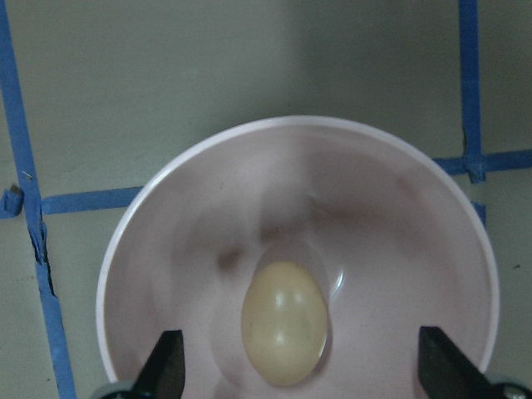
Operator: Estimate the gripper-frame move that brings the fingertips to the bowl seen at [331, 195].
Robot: 2.0 cm to the right, 5.6 cm up and 4.2 cm forward
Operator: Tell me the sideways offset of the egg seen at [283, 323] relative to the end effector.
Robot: 0.5 cm to the left
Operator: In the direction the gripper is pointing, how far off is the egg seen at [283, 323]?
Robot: approximately 1.8 cm
